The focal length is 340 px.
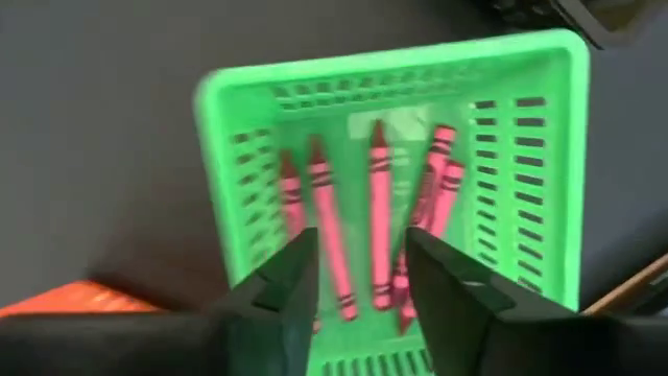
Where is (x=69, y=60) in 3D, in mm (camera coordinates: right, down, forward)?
(-113, -53, 144)

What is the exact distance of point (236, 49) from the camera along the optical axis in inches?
5.78

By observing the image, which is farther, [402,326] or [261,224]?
[402,326]

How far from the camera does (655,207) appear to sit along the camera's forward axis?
0.174 metres

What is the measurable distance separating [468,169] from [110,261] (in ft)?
0.586

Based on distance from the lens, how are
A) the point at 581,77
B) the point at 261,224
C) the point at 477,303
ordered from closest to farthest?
the point at 477,303
the point at 581,77
the point at 261,224

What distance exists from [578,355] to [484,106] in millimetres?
125

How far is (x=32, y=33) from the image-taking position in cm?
14.1

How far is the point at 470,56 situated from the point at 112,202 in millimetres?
163

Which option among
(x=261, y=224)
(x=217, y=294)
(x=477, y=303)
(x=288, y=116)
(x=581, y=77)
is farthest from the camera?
(x=217, y=294)

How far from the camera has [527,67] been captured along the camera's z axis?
0.377ft

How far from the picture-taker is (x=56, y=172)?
0.154 m

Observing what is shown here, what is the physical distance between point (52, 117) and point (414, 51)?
0.513 ft

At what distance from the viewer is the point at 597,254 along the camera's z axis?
7.03 inches

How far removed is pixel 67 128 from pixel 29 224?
0.050 meters

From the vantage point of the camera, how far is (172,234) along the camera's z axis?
16.3cm

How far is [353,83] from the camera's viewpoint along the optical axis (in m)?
0.114

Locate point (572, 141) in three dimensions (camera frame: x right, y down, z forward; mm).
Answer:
(75, -14, 105)

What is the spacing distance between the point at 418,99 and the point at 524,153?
1.92 inches

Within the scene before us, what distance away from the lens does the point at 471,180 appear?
15.9 cm

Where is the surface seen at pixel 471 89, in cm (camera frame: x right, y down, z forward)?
(5.9, -4.1, 14.4)

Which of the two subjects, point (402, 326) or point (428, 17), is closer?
point (428, 17)

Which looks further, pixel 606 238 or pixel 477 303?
pixel 606 238
